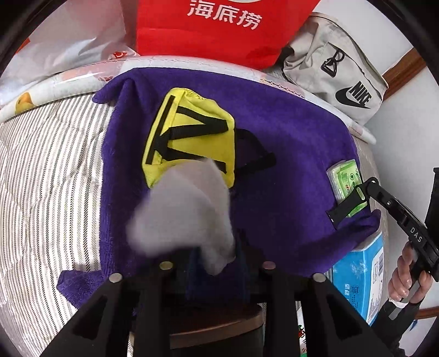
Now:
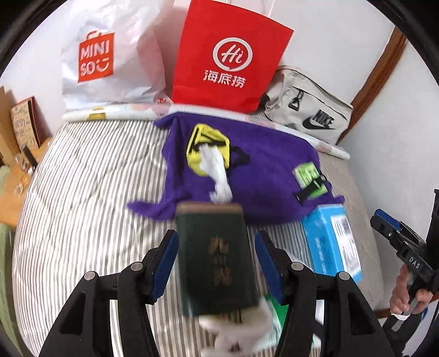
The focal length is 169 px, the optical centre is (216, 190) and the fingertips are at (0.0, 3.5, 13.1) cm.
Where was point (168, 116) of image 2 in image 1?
[116, 79]
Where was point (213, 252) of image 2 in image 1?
out of view
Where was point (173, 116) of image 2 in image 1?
[124, 77]
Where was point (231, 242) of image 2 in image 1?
out of view
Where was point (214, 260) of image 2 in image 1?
out of view
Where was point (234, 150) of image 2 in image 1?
[242, 137]
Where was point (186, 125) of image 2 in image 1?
[149, 93]
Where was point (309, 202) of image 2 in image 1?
[344, 222]
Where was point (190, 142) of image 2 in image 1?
[153, 128]
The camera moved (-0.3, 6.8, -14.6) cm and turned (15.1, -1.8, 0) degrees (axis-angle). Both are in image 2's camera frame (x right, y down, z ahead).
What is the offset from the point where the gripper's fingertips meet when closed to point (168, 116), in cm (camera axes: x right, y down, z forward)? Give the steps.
Match in image 1: (116, 79)
Lens distortion: too large to triangulate
Depth ~ 28.2 cm
Right of the camera ~ -8.9 cm
Down from the camera ~ -13.8 cm
Offset = (right, down, depth) - fingertips = (-8.9, -13.8, 28.2) - (0.0, 3.5, 13.1) = (-8.9, -17.3, 15.1) cm
Is that point where the fingertips would close? no
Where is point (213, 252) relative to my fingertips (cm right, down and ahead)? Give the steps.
Match in image 1: out of view, so can't triangulate
Depth ~ 15.9 cm
Right of the camera ~ -0.3 cm
Down from the camera ~ 6.1 cm
Offset = (right, down, depth) - fingertips = (-0.3, 6.1, 15.9) - (0.0, 3.5, 13.1) = (-0.3, 2.6, 2.8) cm
Is that point where the fingertips would close? no
